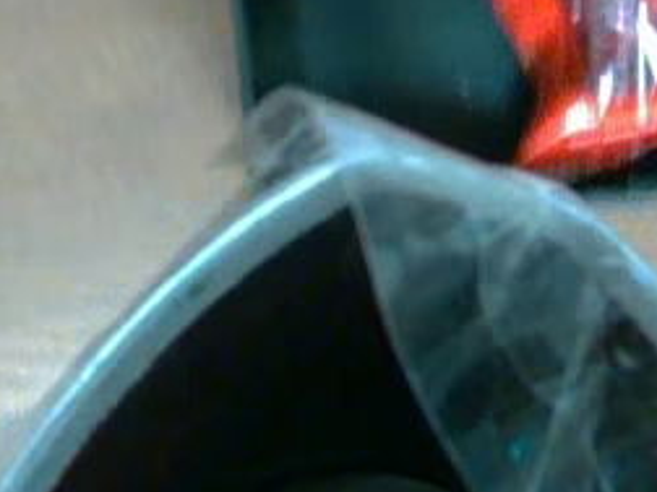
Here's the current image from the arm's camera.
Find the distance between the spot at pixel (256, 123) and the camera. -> 34 cm
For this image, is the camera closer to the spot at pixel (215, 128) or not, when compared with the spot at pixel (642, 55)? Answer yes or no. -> no
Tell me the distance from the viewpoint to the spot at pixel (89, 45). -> 34 cm
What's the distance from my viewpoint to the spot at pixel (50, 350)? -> 33 cm
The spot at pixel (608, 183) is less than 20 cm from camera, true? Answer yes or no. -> no
